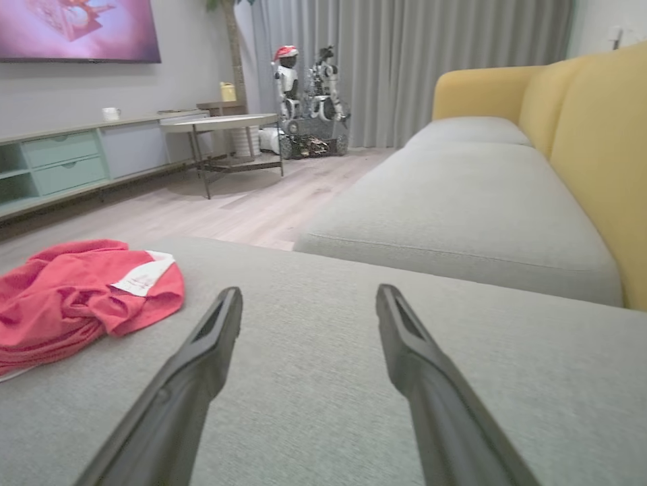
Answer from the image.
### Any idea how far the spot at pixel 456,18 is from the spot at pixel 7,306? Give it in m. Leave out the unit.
3.79

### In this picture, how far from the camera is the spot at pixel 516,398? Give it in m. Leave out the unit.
0.23

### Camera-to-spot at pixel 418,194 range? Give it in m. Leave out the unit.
0.75

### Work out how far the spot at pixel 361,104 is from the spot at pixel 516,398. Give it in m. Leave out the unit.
3.81

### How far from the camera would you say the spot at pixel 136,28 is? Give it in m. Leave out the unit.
2.40

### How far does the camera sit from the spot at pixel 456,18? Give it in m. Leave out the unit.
3.13

